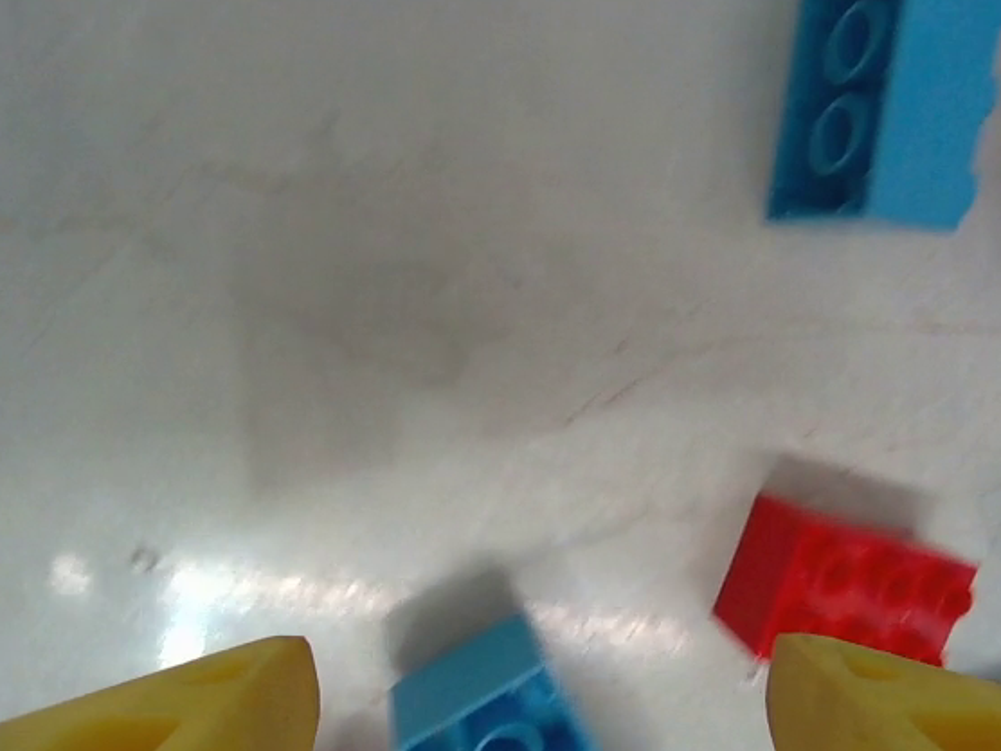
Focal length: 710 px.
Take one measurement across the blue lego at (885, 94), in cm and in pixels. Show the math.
True size ≈ 3.7 cm
Opposite edges: (790, 79), (989, 112)
Apparent size = sqrt((989 - 790)^2 + (112 - 79)^2) = 202 px
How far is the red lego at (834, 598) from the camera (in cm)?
15.6
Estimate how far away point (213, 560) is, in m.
0.134
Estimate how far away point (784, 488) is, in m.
0.161
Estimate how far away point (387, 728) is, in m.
0.150
